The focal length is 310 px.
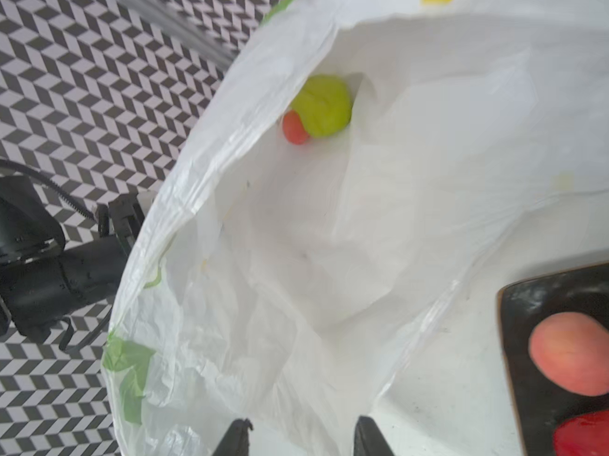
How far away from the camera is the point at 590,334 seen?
170 mm

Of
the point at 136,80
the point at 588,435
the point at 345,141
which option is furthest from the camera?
the point at 136,80

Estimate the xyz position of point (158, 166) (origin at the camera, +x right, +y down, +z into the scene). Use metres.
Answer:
(-0.308, -0.119, 0.650)

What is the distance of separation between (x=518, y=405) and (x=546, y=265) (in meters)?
0.09

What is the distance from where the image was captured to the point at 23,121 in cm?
50.3

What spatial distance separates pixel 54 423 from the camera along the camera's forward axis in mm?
502

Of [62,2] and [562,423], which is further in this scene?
[62,2]

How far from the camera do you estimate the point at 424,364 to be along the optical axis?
254mm

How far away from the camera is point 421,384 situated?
0.25m

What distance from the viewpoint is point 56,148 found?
1.748 ft

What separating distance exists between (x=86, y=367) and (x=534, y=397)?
2.161 feet

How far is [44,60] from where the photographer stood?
523 mm

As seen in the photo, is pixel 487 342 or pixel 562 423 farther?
pixel 487 342

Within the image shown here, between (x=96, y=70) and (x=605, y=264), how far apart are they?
0.74m

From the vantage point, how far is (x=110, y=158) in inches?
23.29

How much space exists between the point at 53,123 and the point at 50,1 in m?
0.18

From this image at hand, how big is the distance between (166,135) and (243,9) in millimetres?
270

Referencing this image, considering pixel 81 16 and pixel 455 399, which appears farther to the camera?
pixel 81 16

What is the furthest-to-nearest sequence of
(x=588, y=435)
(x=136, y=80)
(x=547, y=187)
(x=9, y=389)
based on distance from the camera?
1. (x=136, y=80)
2. (x=9, y=389)
3. (x=547, y=187)
4. (x=588, y=435)

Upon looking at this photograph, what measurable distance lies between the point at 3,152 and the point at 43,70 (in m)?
0.15

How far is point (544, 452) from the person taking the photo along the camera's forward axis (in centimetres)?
18.8

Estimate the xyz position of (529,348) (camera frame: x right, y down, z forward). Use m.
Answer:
(0.142, 0.072, 0.203)

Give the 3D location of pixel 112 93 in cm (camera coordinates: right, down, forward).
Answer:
(-36.7, -23.9, 59.3)
